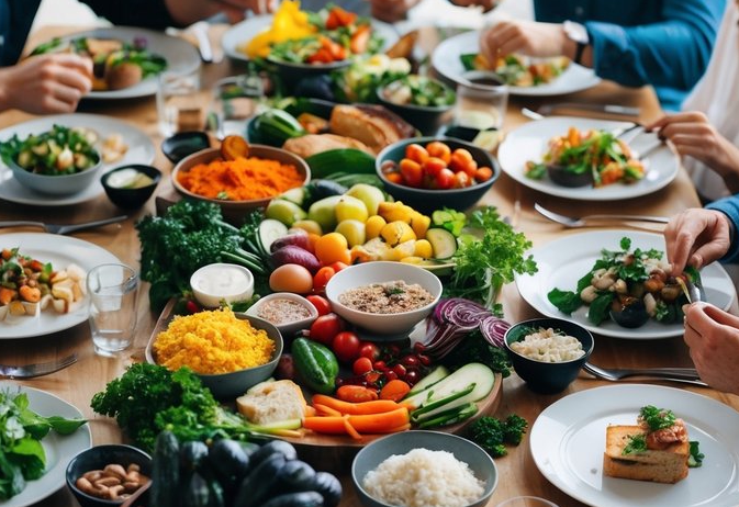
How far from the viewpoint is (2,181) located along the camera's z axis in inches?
124

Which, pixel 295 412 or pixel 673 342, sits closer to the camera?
pixel 295 412

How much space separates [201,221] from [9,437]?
0.85 meters

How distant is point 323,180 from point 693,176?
1.40 metres

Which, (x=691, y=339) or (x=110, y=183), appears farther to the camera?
(x=110, y=183)

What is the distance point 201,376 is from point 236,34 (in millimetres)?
2137

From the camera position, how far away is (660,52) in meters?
3.84

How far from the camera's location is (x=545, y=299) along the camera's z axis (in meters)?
2.71

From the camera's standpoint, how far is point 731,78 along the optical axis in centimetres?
368

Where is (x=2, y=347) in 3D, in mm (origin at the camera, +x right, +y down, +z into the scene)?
(-815, 208, 2483)

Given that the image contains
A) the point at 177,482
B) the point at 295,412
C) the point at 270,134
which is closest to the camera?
the point at 177,482

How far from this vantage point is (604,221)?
3103 mm

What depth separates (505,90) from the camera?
3.41 meters

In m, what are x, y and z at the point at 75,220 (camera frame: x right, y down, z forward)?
(-0.79, -0.09, 3.02)

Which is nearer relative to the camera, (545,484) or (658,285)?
(545,484)

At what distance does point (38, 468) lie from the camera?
205cm

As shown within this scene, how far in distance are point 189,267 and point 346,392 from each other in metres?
0.55

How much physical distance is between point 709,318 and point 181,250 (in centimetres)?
116

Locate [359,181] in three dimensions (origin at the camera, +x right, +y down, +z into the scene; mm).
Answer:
(-28, -192, 3068)

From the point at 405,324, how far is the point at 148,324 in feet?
1.96

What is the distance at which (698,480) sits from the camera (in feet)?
7.07

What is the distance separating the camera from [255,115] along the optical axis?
11.2 feet

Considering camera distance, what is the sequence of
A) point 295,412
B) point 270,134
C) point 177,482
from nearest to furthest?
point 177,482
point 295,412
point 270,134
